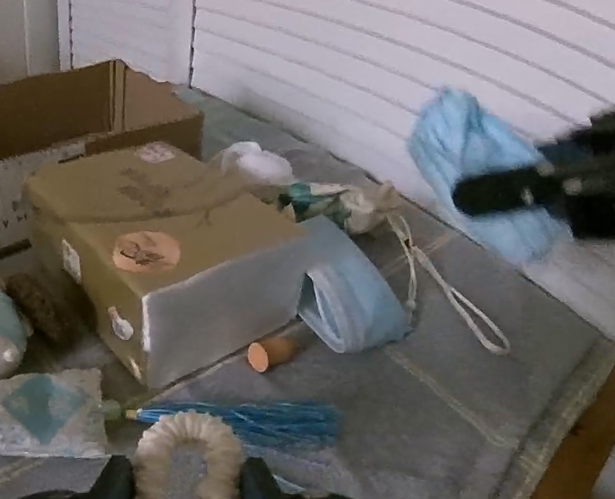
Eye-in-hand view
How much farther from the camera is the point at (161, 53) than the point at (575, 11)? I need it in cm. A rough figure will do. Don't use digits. forty centimetres
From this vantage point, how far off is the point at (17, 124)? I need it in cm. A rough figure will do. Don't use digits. thirty-nine centimetres
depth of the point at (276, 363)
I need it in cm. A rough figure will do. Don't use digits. twenty-seven centimetres
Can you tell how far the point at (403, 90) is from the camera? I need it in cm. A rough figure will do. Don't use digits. forty-four centimetres
